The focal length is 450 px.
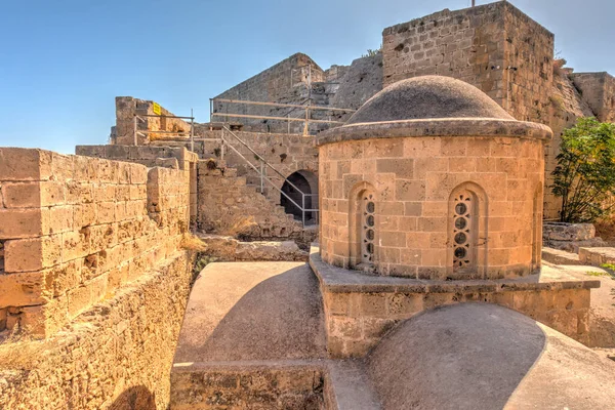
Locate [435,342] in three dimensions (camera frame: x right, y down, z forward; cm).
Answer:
(135, 146, 473)

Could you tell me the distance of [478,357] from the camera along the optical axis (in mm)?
4195

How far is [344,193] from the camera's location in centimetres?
628

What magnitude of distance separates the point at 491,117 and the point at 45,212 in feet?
17.6

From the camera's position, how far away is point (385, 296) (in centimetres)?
557

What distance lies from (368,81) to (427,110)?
10679 mm

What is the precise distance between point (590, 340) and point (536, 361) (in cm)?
426

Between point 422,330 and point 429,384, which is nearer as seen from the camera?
point 429,384

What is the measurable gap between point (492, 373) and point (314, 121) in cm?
1092

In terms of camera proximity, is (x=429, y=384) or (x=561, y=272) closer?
(x=429, y=384)

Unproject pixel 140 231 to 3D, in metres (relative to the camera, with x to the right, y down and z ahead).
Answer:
(-2.55, 0.40, 6.83)

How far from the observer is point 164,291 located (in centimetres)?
759

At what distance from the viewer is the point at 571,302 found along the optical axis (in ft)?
19.3

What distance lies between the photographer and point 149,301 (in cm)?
671

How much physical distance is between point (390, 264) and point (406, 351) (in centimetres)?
124

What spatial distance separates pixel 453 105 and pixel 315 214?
8.38 m

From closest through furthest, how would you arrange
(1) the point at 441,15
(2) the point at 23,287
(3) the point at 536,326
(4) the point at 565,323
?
(2) the point at 23,287 < (3) the point at 536,326 < (4) the point at 565,323 < (1) the point at 441,15

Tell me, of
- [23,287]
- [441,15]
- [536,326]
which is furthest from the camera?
[441,15]

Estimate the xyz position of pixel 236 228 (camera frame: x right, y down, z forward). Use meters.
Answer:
(-1.86, 0.60, 11.66)

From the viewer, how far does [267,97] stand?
21.1m

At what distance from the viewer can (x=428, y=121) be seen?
557 centimetres

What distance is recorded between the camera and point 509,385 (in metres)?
3.72

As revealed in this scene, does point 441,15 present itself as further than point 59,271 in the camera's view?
Yes
